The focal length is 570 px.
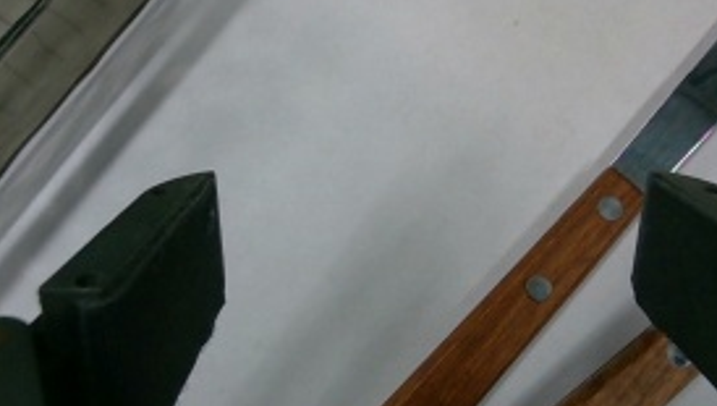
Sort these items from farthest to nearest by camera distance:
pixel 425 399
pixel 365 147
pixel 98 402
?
pixel 365 147, pixel 425 399, pixel 98 402

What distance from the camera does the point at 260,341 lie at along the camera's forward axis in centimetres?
15.0

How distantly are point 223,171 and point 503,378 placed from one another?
9.2 centimetres

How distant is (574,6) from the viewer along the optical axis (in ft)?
0.527

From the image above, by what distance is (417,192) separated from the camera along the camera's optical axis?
154mm

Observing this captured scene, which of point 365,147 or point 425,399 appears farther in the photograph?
point 365,147

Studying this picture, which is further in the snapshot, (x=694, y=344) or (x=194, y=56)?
(x=194, y=56)

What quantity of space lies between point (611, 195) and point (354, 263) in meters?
0.068

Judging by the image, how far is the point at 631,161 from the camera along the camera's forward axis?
145mm

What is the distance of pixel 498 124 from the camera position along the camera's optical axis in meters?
0.156

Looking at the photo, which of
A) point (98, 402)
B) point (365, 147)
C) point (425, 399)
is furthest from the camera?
point (365, 147)

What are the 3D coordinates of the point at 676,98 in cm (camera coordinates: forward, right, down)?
(14.8, 8.6, -2.8)

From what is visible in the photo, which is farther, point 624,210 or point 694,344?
point 624,210

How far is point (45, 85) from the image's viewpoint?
0.154m

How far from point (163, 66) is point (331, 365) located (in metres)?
0.097

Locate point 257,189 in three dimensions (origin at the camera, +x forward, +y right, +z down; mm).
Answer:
(157, -27, -4)

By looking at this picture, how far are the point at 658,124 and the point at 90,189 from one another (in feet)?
0.512

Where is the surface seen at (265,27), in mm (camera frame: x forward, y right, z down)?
(167, -27, -52)

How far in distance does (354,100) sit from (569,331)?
84 mm

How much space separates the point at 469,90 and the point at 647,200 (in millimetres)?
76

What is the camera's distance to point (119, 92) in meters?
0.166

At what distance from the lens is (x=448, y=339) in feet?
0.460

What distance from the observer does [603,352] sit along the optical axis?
143 mm
